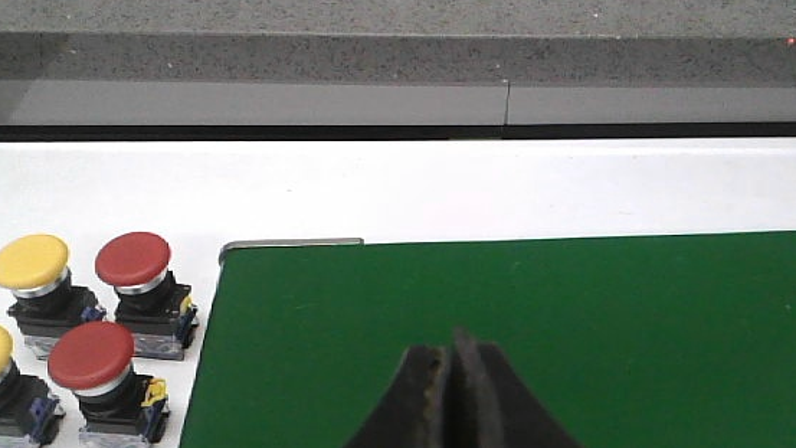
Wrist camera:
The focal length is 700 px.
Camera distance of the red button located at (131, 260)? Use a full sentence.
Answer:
The depth of the red button located at (131, 260) is 0.378 metres.
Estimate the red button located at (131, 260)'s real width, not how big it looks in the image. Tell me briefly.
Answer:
The red button located at (131, 260) measures 0.037 metres across.
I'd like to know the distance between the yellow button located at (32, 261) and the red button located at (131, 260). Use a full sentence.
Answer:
The direct distance between the yellow button located at (32, 261) and the red button located at (131, 260) works out to 0.051 metres.
